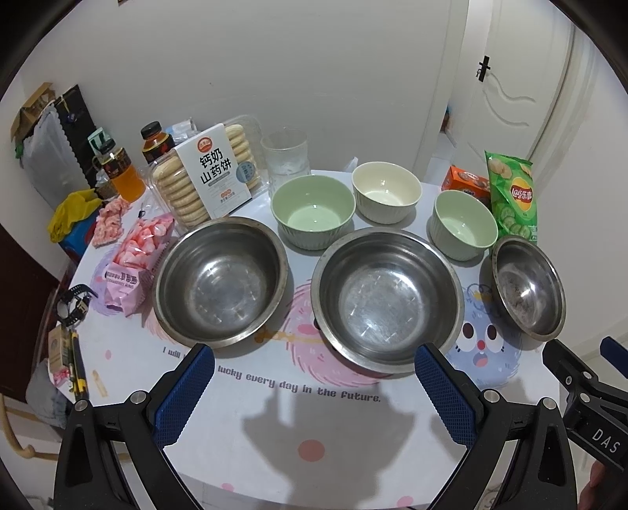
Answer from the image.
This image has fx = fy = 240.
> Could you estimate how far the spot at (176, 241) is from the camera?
0.316 m.
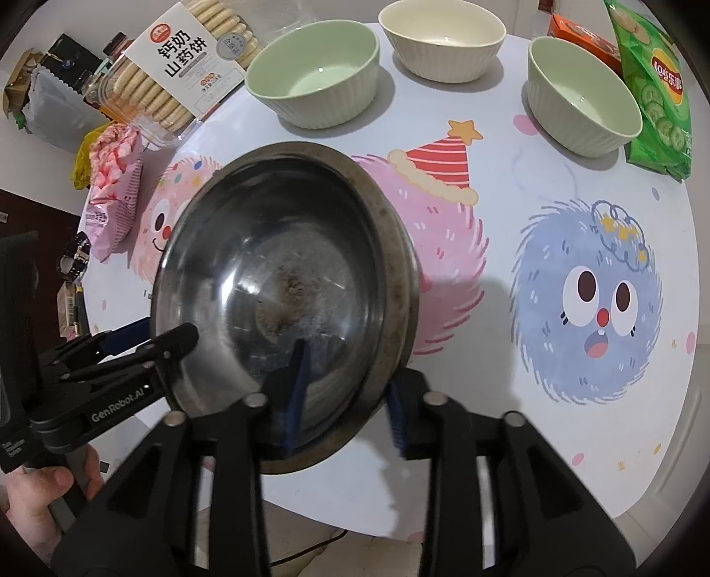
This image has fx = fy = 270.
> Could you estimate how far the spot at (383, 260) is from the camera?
0.108 m.
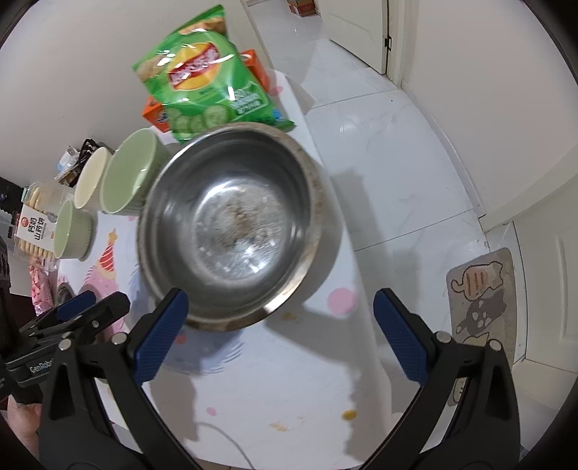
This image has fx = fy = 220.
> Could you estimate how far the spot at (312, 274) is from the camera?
0.188 m.
